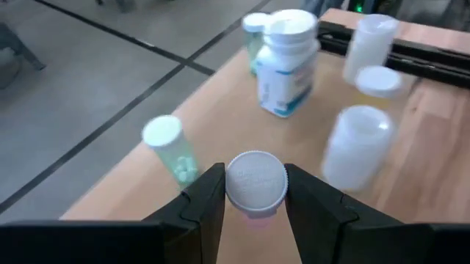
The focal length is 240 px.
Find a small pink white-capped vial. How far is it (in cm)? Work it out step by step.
Location: (255, 181)
Endpoints: (257, 150), (257, 218)
Size in the image = 218 - 150 = 68 px
Physical size ≈ 2.8 cm
Distance = focal length × physical size / size in the image = 240 × 2.8 / 68 = 9.9 cm
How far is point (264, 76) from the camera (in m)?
0.21
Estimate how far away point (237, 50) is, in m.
2.02
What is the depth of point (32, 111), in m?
1.89
